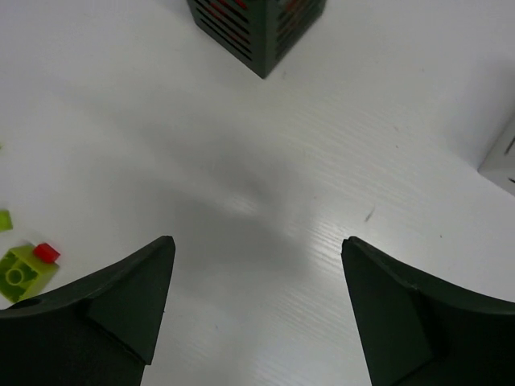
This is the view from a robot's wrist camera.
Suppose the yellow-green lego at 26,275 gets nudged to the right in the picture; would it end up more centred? yes
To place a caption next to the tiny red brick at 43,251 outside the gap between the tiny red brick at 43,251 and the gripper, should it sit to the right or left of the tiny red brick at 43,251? left
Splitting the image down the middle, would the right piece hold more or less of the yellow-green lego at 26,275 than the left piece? less
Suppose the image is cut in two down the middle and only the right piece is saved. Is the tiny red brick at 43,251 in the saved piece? no
